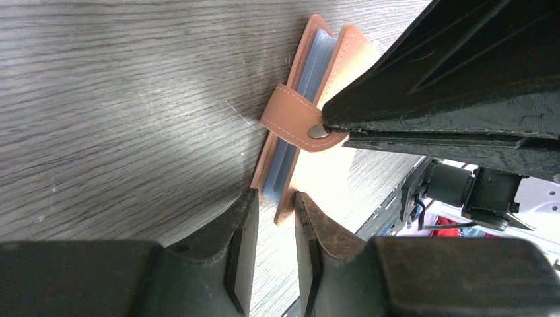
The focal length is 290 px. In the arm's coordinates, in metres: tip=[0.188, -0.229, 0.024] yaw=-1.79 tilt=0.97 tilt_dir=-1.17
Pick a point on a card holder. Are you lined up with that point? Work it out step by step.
Card holder: pixel (304, 163)
Where the gripper would land if it went straight down: (274, 194)
Error right in the image ≈ 0.009 m
Error up in the image ≈ 0.017 m
Image right, in the arm's axes = (cos(yaw), sin(yaw)) = (cos(-1.79), sin(-1.79)) = (-0.217, -0.976)
Image up, in the arm's axes = (-sin(yaw), cos(yaw)) = (0.976, -0.217)
Move = error right × image right + error up × image up = 0.009 × (-0.217, -0.976) + 0.017 × (0.976, -0.217) = (0.015, -0.012) m
New position = tip + move = (0.188, -0.229) + (0.015, -0.012) = (0.203, -0.241) m
Length of the move = √(0.015² + (-0.012)²) = 0.019 m
Lined up (within 0.02 m)? 0.019 < 0.02, so yes
